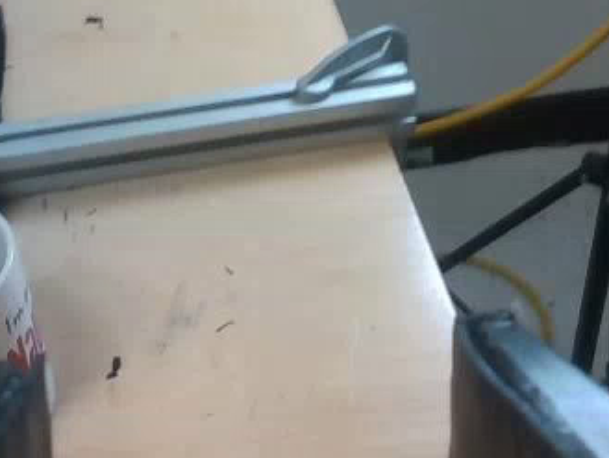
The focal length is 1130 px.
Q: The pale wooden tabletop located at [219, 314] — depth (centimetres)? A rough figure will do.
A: 55 centimetres
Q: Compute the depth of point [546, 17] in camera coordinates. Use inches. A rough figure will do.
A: 63 inches
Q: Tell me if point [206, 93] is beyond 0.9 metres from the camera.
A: nope
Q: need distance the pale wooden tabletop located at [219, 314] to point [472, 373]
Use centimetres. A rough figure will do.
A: 44 centimetres
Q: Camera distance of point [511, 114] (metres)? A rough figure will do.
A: 1.75 metres
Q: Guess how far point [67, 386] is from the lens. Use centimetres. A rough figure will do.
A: 52 centimetres
